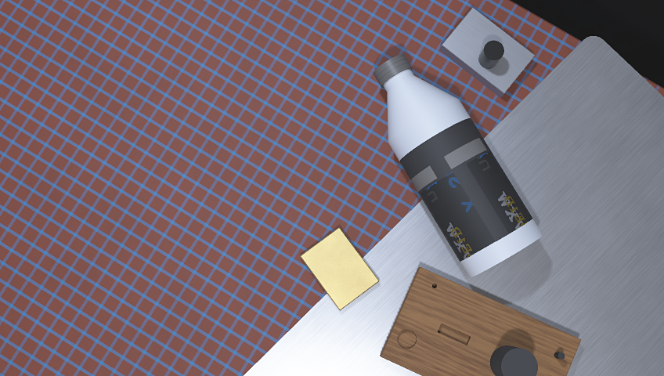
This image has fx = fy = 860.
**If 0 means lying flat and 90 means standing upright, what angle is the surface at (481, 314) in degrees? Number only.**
0

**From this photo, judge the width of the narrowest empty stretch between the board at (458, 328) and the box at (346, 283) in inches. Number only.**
1

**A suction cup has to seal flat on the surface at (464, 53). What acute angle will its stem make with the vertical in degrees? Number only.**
0

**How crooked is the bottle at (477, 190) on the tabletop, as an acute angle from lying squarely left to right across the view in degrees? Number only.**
60

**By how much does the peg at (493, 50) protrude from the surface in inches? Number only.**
1

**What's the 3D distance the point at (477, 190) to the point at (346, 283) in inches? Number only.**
5

